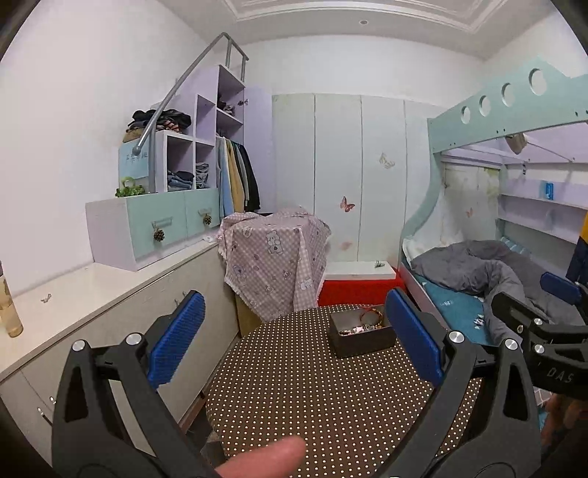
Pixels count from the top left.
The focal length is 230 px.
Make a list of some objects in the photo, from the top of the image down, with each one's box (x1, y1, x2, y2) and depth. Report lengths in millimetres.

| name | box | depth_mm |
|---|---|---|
| folded dark clothes | [133, 109, 192, 129] | 1002 |
| hanging clothes | [216, 137, 235, 217] | 1393 |
| hanging clothes | [225, 139, 245, 213] | 1469 |
| hanging clothes | [232, 141, 250, 211] | 1577 |
| hanging clothes | [237, 144, 261, 212] | 1720 |
| folded dark clothes | [175, 171, 194, 182] | 1079 |
| pink checkered cloth | [217, 208, 331, 322] | 1240 |
| brown pine cone | [154, 229, 165, 242] | 819 |
| dark brown storage box | [329, 305, 397, 358] | 418 |

